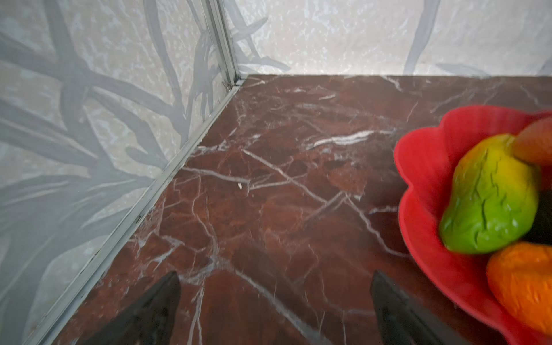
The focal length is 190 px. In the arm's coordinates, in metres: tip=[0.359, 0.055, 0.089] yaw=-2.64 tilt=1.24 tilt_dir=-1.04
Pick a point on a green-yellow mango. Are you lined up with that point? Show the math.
Green-yellow mango: pixel (491, 210)
Spot straight below the gripper: (284, 317)
Offset right in the image ≈ 0.159 m
Offset up in the image ≈ 0.049 m
Image right, in the arm's axes = (cos(yaw), sin(yaw)) = (cos(-2.64), sin(-2.64)) = (-0.877, -0.481)
Image up, in the arm's axes = (-sin(yaw), cos(yaw)) = (0.481, -0.877)
Move = offset right · image right + offset up · image up = 0.159 · (-0.877, -0.481) + 0.049 · (0.481, -0.877) = (-0.116, -0.119) m
Goal = tip + move = (0.359, 0.055) + (-0.116, -0.119) = (0.243, -0.064) m
Distance to move = √((-0.116)² + (-0.119)²) = 0.166 m
Lined up (within 0.02 m)? 0.166 ≥ 0.02, so no
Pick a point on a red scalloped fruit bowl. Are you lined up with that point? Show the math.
Red scalloped fruit bowl: pixel (430, 150)
Spot straight below the gripper: (284, 317)
Offset right in the image ≈ 0.154 m
Offset up in the image ≈ 0.117 m
Image right, in the arm's axes = (cos(yaw), sin(yaw)) = (cos(-2.64), sin(-2.64)) = (-0.877, -0.481)
Image up, in the arm's axes = (-sin(yaw), cos(yaw)) = (0.481, -0.877)
Move = offset right · image right + offset up · image up = 0.154 · (-0.877, -0.481) + 0.117 · (0.481, -0.877) = (-0.079, -0.177) m
Goal = tip + move = (0.359, 0.055) + (-0.079, -0.177) = (0.280, -0.122) m
Distance to move = √((-0.079)² + (-0.177)²) = 0.194 m
Lined up (within 0.02 m)? 0.194 ≥ 0.02, so no
